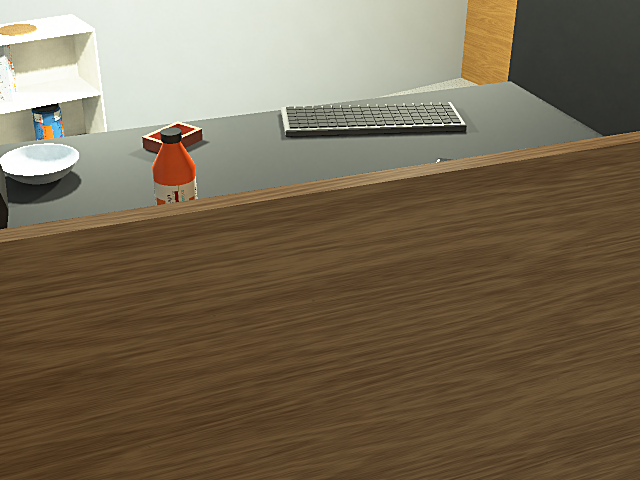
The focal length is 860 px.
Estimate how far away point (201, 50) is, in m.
3.76
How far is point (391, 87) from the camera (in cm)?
447.0
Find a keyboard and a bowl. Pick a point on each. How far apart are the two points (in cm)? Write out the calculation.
Keyboard: pixel (371, 119), depth ~ 170.8 cm
Bowl: pixel (39, 163), depth ~ 153.5 cm
Gap in the image plane ~ 61.1 cm
Depth gap = 170.8 - 153.5 = 17.3 cm
Total distance = sqrt(gap in the image plane**2 + depth gap**2) = sqrt(61.1**2 + 17.3**2) = 63.5 cm
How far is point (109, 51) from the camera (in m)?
3.52
